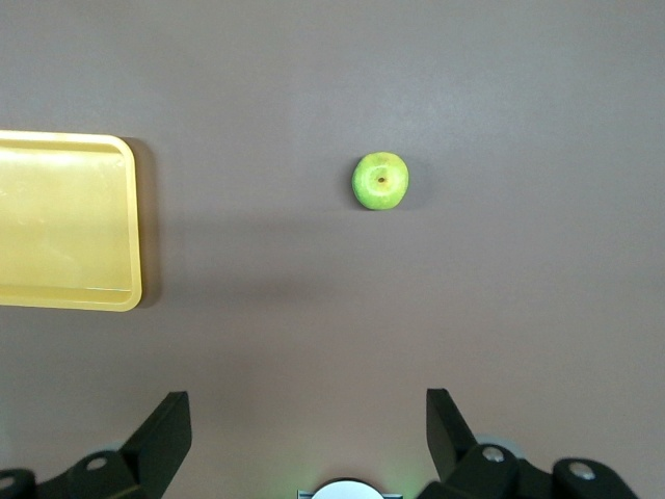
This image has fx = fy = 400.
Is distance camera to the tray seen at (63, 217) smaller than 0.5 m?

nope

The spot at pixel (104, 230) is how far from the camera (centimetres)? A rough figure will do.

approximately 61 cm

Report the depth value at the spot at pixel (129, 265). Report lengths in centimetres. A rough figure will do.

approximately 62 cm

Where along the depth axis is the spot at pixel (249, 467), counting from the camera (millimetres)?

approximately 704 mm

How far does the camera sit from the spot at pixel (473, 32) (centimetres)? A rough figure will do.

approximately 54 cm

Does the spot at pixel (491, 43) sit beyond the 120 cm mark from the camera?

nope

